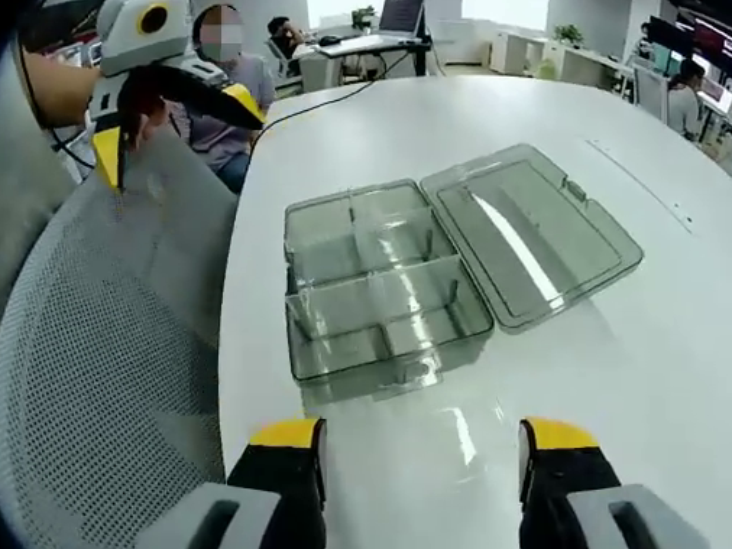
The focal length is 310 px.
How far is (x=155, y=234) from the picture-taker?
0.830 ft

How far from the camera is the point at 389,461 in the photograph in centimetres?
15.8

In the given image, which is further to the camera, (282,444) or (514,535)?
(514,535)

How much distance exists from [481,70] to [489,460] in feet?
16.454

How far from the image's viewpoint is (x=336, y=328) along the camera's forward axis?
218 mm

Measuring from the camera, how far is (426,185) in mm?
261

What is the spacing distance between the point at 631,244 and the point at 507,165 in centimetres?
13.9

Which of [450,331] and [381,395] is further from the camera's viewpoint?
[450,331]

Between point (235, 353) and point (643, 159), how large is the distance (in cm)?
70.5

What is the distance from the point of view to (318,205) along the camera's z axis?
0.261 metres

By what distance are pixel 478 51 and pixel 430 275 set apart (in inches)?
200.97

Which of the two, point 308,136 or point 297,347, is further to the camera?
point 308,136

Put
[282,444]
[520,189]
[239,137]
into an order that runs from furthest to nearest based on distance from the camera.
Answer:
[239,137]
[520,189]
[282,444]

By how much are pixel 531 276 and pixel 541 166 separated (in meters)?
0.118

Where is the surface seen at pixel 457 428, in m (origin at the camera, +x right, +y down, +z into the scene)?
(0.054, 0.095, 0.165)

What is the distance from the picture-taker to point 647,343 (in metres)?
0.167

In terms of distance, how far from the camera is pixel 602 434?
136mm

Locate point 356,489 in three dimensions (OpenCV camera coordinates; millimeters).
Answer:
(-11, 127, 149)

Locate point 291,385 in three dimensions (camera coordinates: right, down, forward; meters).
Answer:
(-0.054, 0.077, 0.201)

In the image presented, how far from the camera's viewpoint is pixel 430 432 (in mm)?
166

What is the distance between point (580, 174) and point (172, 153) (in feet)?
1.750

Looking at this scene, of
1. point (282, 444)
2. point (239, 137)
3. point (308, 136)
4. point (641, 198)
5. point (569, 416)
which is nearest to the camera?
point (282, 444)

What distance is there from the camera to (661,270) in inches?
8.24
